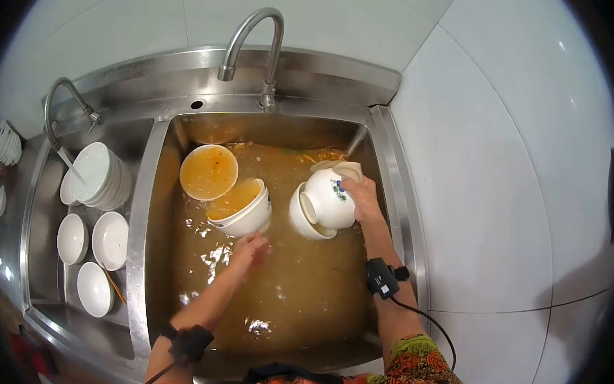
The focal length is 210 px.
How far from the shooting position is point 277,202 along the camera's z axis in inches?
22.26

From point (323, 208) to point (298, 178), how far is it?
0.487 ft

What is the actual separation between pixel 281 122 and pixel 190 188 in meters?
0.30

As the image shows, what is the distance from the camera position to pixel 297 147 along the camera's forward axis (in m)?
0.62

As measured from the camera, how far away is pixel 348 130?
0.61m

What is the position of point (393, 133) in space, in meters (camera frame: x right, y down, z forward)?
(0.231, -0.156, 0.524)

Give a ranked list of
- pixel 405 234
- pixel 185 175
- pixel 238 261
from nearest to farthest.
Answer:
pixel 238 261, pixel 405 234, pixel 185 175

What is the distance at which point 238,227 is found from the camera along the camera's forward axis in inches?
18.68

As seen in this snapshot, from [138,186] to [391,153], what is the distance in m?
0.59

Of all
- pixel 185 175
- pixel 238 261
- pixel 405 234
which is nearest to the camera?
pixel 238 261

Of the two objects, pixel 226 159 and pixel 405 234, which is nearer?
pixel 405 234

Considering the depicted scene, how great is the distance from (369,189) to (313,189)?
13.5 cm

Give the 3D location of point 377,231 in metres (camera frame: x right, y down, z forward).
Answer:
(0.139, 0.076, 0.399)

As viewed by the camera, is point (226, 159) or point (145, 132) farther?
point (226, 159)

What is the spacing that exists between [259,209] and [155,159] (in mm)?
270

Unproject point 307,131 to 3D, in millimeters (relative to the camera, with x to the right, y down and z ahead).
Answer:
(2, -173, 596)

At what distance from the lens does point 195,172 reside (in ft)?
1.72

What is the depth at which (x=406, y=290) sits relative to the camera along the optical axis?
31.9 centimetres

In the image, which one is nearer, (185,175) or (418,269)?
(418,269)

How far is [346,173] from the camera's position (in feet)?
1.51

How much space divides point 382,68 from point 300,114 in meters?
0.27

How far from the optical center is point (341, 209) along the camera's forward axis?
1.600 feet

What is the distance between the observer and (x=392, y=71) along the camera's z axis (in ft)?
1.62
